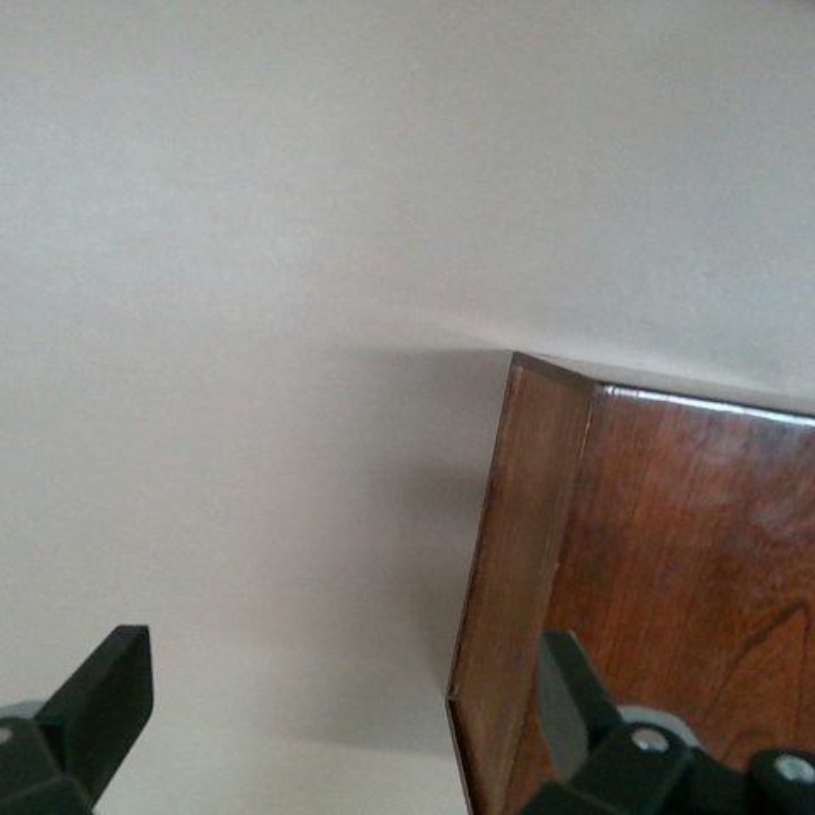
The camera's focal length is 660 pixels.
The TCP must translate sideways to align with the box located at (720, 576), by 21 cm right.
The forward offset of the box located at (720, 576) from the gripper's fingertips along the tool axis is 23 cm.
